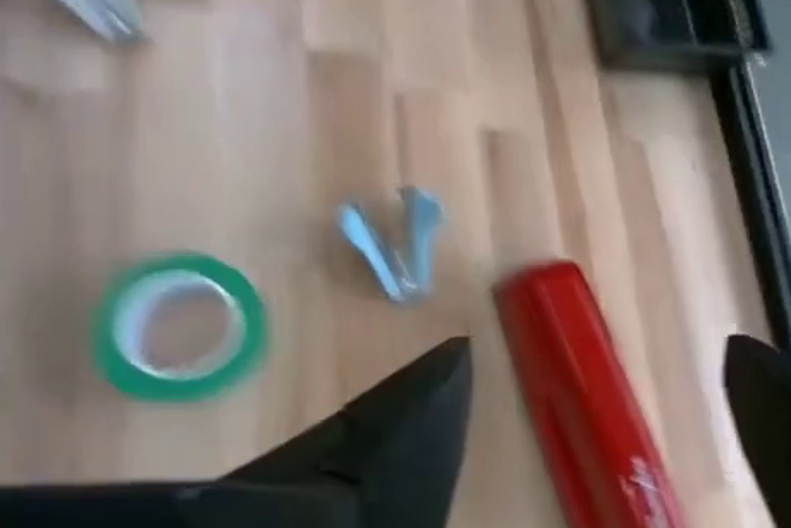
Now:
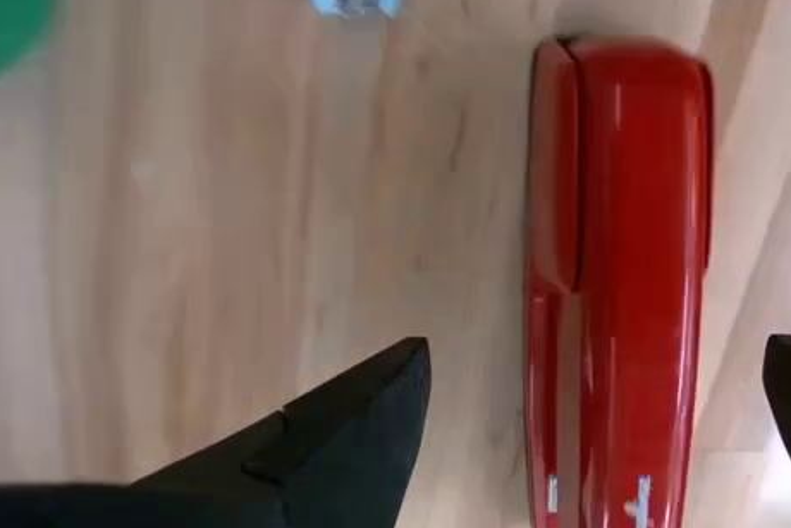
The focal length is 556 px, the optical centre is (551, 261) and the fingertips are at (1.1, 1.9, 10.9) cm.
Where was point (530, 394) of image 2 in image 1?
[559, 483]
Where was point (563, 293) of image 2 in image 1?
[553, 391]
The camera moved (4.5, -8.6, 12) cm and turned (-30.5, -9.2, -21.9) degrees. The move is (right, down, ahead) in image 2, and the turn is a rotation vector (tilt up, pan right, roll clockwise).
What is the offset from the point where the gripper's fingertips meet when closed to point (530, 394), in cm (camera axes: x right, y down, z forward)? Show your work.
Same point in image 1: (559, 483)
Lens distortion: small
Corrected for the turn = (559, 483) rotated by (30.5, 9.2, 21.9) degrees = (622, 187)
Shift in y = 187 - 394 = -207 px
Pixels from centre = 187 - 261 = -74 px
Depth = (focal length · move down - pixels from centre · move ahead) / shift = (556 · (-8.6) - (-74) · 12) / (-207) = (-4781.6 - (-888)) / (-207) = -3893.6 / (-207) = 18.8 cm
Right of the camera = (x - centre x) · depth / focal length = (530 - 551) · 18.8 / 556 = -0.7 cm
Down from the camera = (y - centre y) · depth / focal length = (394 - 261) · 18.8 / 556 = 4.5 cm
From the fingertips = (right, down, depth) - fingertips = (-0.7, 4.5, 18.8) - (1.1, 1.9, 10.9) = (-1.8, 2.6, 7.9) cm
Would the fingertips close on that exact spot? no
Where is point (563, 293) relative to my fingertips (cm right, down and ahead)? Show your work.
Same point in image 1: (553, 391)
Lens distortion: small
Corrected for the turn = (553, 391) rotated by (30.5, 9.2, 21.9) degrees = (652, 103)
Shift in y = 103 - 293 = -190 px
Pixels from centre = 103 - 261 = -158 px
Depth = (focal length · move down - pixels from centre · move ahead) / shift = (556 · (-8.6) - (-158) · 12) / (-190) = (-4781.6 - (-1896)) / (-190) = -2885.6 / (-190) = 15.2 cm
Right of the camera = (x - centre x) · depth / focal length = (563 - 551) · 15.2 / 556 = 0.3 cm
Down from the camera = (y - centre y) · depth / focal length = (293 - 261) · 15.2 / 556 = 0.9 cm
From the fingertips = (right, down, depth) - fingertips = (0.3, 0.9, 15.2) - (1.1, 1.9, 10.9) = (-0.8, -1.0, 4.3) cm
Would the fingertips close on that exact spot? no
